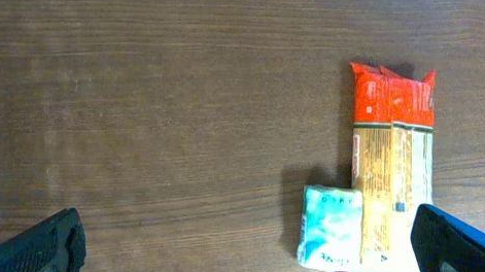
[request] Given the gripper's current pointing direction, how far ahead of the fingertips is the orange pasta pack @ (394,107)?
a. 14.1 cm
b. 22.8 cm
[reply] b
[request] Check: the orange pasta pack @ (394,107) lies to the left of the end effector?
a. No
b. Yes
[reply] a
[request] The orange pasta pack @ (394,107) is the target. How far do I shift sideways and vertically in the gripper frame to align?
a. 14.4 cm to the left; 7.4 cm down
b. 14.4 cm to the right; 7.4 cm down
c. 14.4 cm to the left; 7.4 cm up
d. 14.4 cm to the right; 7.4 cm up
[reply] b
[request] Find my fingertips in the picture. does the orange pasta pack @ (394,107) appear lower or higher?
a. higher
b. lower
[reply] a
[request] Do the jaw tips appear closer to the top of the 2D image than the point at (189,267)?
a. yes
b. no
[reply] a
